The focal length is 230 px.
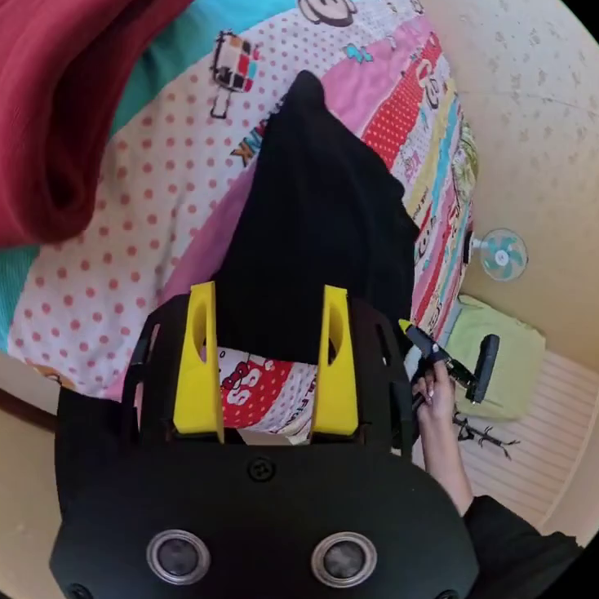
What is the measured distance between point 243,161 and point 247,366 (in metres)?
0.225

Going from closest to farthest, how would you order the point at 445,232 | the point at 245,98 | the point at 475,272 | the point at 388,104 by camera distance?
the point at 245,98 < the point at 388,104 < the point at 445,232 < the point at 475,272

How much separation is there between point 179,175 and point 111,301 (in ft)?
0.380

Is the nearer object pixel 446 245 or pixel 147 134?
pixel 147 134

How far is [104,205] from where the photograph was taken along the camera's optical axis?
0.388ft

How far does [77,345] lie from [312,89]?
0.366m

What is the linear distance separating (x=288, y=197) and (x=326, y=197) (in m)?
0.059

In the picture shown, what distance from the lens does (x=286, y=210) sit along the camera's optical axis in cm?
22.7

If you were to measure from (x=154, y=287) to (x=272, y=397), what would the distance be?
22.5 centimetres

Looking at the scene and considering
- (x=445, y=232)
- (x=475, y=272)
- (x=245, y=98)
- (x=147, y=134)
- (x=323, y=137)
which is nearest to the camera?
(x=147, y=134)

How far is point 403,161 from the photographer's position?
41.6 cm

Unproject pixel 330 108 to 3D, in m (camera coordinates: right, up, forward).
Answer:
(0.052, 0.262, 0.250)

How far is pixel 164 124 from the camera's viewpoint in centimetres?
12.8

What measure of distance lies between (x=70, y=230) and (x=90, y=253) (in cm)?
2.3

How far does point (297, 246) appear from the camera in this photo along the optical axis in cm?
24.6

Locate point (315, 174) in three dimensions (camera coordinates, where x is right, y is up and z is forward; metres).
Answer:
(0.021, 0.144, 0.242)

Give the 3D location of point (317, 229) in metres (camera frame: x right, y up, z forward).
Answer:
(0.021, 0.080, 0.257)

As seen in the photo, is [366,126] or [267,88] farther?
[366,126]

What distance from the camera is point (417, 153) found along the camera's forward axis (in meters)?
0.459

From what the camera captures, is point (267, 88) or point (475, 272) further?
point (475, 272)

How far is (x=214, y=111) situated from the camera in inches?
5.99

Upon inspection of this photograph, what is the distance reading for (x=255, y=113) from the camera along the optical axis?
18.1cm

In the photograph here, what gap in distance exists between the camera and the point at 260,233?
0.715 ft
